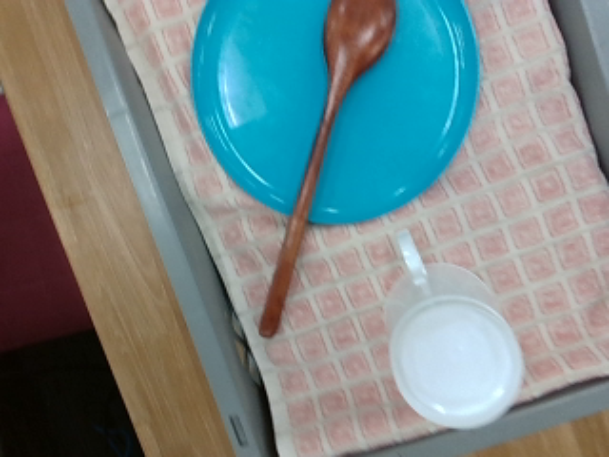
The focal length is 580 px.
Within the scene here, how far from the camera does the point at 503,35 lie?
0.359m

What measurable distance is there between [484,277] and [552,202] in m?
0.062

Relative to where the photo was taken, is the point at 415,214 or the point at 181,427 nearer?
the point at 415,214

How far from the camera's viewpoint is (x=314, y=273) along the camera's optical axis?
38.6cm

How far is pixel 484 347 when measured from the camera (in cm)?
30.0

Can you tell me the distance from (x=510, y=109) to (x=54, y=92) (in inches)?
13.87

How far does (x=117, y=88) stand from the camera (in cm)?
35.3

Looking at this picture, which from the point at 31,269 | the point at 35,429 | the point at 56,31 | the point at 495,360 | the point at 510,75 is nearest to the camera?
the point at 495,360

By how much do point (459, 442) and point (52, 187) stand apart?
0.368 m

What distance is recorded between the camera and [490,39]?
36.1 centimetres

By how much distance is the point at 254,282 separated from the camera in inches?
15.43

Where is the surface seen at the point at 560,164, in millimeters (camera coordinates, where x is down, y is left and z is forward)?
(-38, -151, 360)

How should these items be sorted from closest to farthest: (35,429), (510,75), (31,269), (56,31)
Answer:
(510,75) < (56,31) < (31,269) < (35,429)

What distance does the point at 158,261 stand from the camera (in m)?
0.484

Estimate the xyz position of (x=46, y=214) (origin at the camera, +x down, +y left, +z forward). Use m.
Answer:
(-0.020, 0.404, 0.884)

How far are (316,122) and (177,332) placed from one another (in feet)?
0.743

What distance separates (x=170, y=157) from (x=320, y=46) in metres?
0.120

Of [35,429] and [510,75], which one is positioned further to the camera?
[35,429]

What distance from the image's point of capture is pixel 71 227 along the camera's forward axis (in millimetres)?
486

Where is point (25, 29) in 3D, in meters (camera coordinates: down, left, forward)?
(-0.159, 0.232, 0.470)

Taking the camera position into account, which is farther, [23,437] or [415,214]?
[23,437]

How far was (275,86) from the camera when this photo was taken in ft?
1.210

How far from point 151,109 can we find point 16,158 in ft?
1.999
